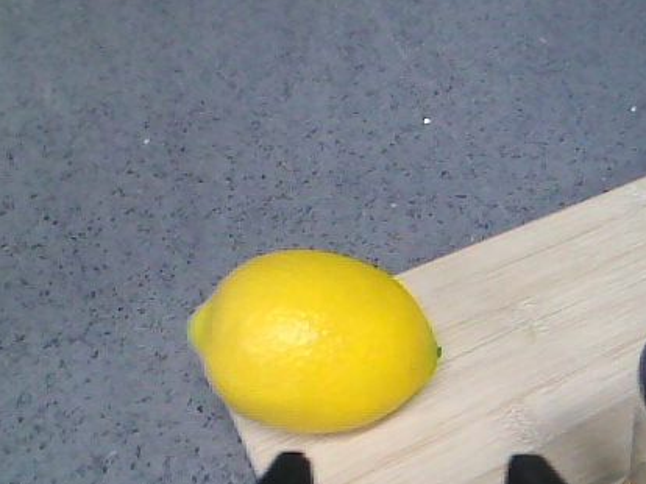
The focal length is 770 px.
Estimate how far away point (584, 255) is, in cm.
36.4
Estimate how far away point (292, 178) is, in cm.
40.2
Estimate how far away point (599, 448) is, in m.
0.308
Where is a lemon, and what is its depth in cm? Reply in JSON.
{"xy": [312, 342], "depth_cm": 25.7}
